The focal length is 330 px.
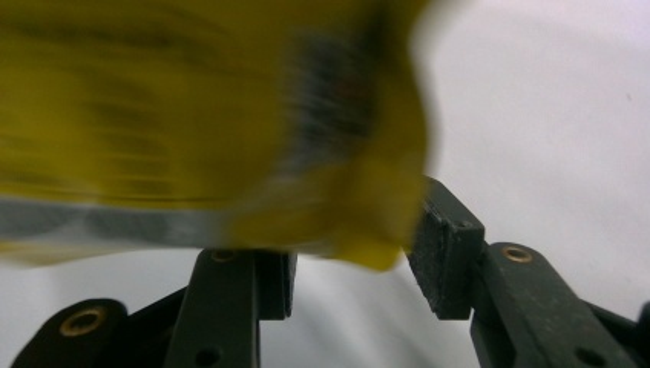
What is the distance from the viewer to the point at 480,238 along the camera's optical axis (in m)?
0.068

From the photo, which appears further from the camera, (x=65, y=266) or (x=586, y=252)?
(x=65, y=266)

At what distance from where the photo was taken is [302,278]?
12.6 centimetres

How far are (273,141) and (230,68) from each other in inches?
0.51

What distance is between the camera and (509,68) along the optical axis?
0.181m

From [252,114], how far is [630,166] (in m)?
0.155

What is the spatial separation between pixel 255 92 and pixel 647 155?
163mm

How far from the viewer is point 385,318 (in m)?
0.112

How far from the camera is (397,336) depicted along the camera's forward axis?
0.354 feet

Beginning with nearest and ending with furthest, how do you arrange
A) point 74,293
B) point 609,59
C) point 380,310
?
point 380,310 < point 74,293 < point 609,59

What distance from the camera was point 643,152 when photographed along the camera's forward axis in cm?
13.5

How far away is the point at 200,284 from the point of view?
2.38 inches

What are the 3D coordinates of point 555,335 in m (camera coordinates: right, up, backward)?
(0.035, -0.023, -0.050)

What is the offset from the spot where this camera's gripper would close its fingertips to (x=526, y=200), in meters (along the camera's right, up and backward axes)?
(0.071, 0.000, -0.018)

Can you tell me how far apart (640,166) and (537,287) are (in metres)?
0.115

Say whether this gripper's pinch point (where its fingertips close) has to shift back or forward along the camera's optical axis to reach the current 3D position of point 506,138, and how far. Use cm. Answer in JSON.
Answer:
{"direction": "forward", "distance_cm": 3.8}

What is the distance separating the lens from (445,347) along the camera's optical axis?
0.104m

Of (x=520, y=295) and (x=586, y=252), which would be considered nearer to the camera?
(x=520, y=295)

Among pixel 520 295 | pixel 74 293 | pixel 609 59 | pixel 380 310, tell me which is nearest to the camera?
pixel 520 295

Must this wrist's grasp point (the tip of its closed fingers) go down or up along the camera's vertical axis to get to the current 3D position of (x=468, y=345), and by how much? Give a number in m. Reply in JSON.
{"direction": "down", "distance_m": 0.044}

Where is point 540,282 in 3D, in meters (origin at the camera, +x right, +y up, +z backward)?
(0.040, -0.018, -0.061)

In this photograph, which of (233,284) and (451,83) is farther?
(451,83)

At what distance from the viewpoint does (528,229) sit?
12.3 centimetres

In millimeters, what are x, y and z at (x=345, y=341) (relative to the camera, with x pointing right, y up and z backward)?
(7, -52, -110)

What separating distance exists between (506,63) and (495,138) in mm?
61

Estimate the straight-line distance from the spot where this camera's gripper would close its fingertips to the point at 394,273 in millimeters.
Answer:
32
